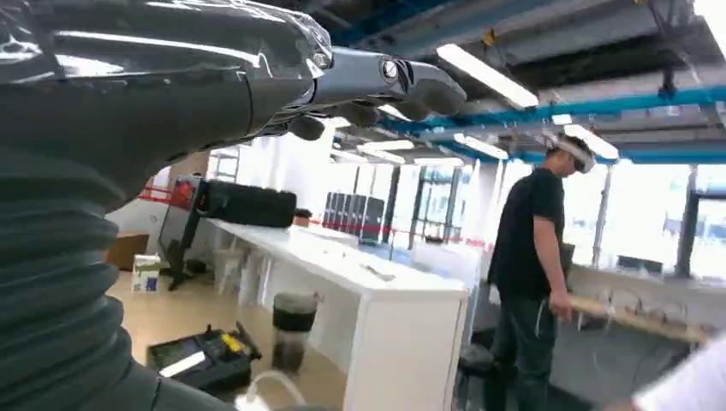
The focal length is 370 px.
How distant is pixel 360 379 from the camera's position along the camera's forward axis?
43.4 centimetres

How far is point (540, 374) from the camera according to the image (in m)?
1.452

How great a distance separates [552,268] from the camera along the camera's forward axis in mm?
1392

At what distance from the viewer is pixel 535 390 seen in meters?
1.445

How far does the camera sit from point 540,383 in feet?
4.755

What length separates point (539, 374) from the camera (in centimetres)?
145.2

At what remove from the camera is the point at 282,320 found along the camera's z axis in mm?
653

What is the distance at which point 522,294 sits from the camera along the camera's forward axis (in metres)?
1.478
